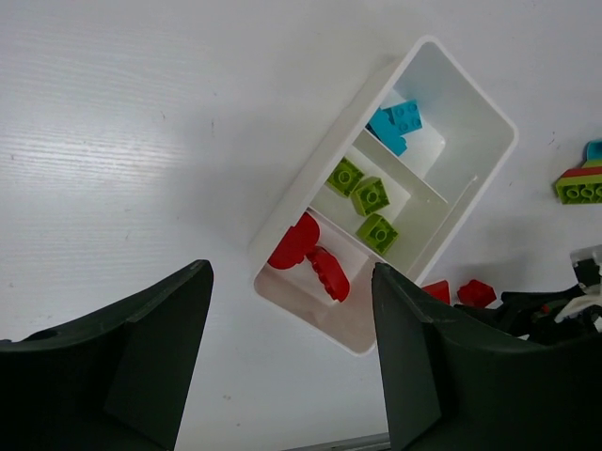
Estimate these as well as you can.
If the lime green brick @ (369, 197) tows the red lego @ (475, 293) behind it, which way is the pair heading in the image, right or left?

left

Seen from the reverse side of a transparent slide of this photo, which side of the red lego @ (475, 293) is the lime green brick @ (369, 197) on: left or right?

right

